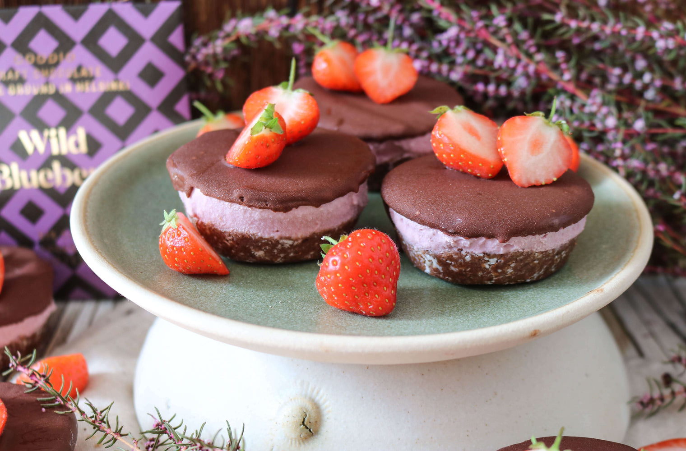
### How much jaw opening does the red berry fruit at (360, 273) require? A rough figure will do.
3 centimeters

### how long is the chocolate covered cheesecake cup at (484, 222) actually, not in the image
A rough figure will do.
7 centimeters

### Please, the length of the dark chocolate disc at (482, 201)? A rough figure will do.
7 centimeters

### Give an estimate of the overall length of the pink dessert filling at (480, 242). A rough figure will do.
6 centimeters

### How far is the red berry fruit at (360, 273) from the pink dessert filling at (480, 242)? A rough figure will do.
5 centimeters

